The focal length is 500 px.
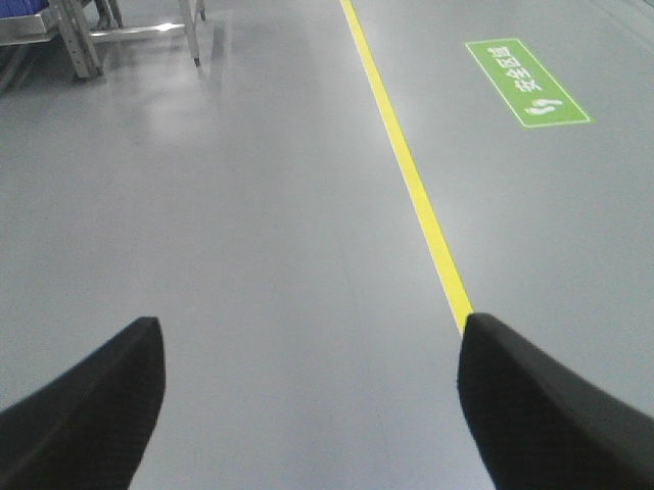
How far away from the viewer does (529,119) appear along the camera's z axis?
1.955 m

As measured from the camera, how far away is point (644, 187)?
1.639 m

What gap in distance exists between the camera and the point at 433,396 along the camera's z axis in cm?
114.2

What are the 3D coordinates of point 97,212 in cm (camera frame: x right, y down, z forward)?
(-70.9, -2.8, 165.9)

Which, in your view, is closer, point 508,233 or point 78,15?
point 508,233

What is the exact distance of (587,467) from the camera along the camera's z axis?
0.214 ft

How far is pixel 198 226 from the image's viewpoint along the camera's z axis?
159.2cm

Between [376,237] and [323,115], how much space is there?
0.723 metres

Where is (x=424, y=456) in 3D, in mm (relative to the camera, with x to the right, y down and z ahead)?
(226, 486, 1047)

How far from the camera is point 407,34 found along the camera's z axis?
2.574 metres

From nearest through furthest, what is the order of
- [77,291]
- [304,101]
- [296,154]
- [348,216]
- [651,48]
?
1. [77,291]
2. [348,216]
3. [296,154]
4. [304,101]
5. [651,48]

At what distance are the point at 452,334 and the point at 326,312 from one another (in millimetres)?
339

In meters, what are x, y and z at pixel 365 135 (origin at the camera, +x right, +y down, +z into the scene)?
(0.192, -0.329, 1.922)

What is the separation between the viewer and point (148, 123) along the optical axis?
2.055m

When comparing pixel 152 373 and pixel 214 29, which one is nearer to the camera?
pixel 152 373

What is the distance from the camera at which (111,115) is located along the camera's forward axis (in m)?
2.110

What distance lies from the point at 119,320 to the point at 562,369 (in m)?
1.317

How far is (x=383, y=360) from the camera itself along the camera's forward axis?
1.212 metres

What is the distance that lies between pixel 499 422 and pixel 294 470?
1.060m

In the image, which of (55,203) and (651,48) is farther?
(651,48)

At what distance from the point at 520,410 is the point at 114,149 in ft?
6.647

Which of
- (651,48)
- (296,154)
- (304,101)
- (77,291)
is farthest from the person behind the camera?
(651,48)

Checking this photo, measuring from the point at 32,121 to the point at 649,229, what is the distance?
2.272 metres
